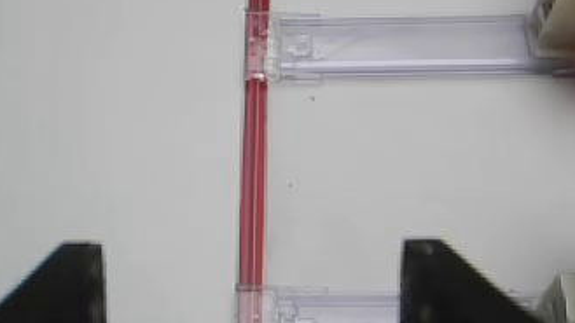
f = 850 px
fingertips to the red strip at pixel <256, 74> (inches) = 11
